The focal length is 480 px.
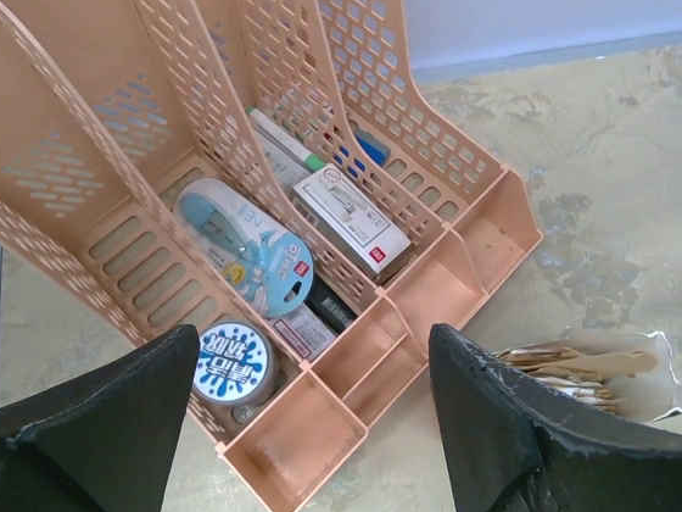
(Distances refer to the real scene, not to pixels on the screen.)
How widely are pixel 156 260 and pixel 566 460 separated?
45.2 centimetres

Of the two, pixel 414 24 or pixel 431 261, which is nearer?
pixel 431 261

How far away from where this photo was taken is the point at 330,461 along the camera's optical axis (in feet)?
1.278

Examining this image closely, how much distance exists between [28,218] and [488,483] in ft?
1.361

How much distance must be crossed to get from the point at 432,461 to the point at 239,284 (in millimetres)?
231

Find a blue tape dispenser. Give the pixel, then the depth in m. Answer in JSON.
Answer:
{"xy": [247, 245], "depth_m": 0.439}

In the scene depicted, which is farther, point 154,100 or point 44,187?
point 154,100

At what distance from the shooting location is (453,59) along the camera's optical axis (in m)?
0.573

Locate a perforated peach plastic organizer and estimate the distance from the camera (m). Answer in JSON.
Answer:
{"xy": [357, 56], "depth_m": 0.458}

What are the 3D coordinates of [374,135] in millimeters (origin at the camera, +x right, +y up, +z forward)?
(36, 131, 518)

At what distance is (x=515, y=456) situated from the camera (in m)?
0.080

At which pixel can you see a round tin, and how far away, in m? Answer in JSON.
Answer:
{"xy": [233, 367], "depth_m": 0.357}

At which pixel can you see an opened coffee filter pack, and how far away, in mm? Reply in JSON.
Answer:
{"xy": [594, 367], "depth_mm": 318}

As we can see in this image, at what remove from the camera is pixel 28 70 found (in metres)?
0.301

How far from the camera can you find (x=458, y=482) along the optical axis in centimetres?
11.4

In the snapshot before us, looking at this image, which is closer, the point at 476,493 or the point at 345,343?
the point at 476,493

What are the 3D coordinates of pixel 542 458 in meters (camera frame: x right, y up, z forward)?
(0.030, -0.030, 0.071)

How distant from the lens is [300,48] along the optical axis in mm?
367

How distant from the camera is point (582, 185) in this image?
0.510 metres

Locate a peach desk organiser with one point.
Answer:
[345,105]

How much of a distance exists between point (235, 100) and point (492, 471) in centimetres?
27.9

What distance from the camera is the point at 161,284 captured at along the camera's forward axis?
0.454 metres

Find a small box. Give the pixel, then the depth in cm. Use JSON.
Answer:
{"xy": [351, 221], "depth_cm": 42.8}
